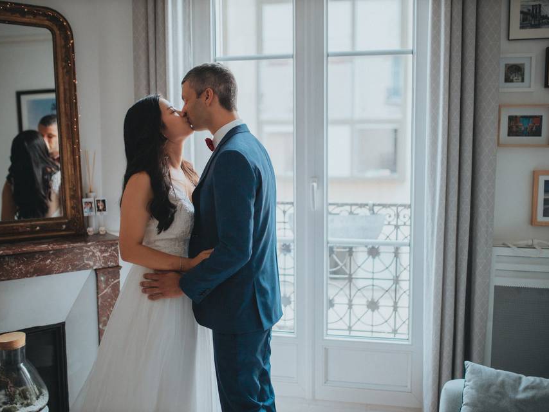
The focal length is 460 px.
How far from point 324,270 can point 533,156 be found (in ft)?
4.09

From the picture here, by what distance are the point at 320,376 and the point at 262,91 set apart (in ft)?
5.55

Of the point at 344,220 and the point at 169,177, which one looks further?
the point at 344,220

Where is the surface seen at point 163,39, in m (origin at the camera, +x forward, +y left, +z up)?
(2.49, 0.59, 0.89)

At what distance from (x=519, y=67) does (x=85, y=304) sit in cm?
257

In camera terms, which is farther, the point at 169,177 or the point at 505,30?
the point at 505,30

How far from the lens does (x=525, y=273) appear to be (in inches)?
91.5

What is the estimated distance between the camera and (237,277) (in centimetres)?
168

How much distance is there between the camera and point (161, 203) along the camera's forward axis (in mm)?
1671

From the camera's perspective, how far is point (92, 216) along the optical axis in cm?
266

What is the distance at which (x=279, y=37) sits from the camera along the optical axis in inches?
103

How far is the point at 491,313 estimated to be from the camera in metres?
2.34

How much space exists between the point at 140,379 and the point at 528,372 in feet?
6.33

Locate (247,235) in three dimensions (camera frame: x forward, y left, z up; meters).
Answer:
(1.55, 0.09, -0.10)

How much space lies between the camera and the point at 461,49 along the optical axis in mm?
2203

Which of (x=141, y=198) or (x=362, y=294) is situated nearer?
(x=141, y=198)

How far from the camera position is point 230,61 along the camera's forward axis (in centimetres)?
268

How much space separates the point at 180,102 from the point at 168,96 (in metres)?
0.08

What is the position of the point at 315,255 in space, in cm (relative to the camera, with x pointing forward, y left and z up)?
(263, -24, -28)

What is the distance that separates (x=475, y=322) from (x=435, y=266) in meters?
0.34

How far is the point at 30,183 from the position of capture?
2.45 m
